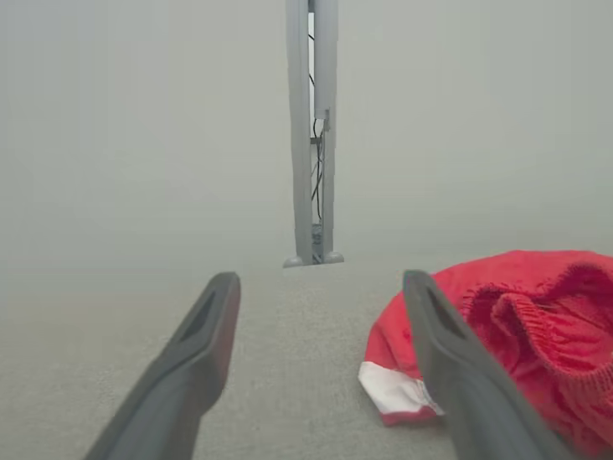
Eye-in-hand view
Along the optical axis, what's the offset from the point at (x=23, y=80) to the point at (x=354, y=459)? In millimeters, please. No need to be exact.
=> -376 mm.
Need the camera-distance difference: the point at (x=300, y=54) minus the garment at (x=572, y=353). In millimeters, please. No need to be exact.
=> 436 mm.
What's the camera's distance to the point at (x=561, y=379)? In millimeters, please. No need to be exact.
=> 186 mm.
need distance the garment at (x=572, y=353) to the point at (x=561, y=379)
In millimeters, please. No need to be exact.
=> 21 mm.
